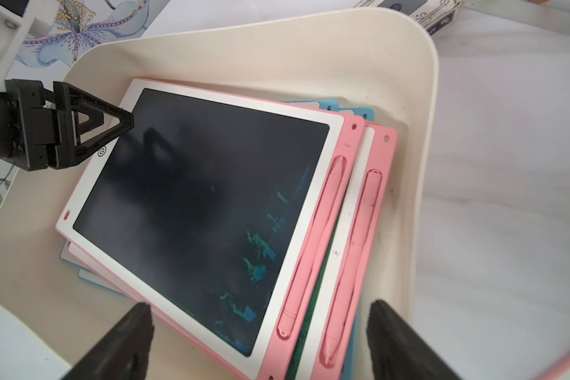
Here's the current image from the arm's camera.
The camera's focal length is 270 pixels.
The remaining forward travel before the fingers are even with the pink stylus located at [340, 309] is 0.054 m.
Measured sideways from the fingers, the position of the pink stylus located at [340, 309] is 0.051 m to the right.
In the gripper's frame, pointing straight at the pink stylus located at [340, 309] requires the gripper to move down.
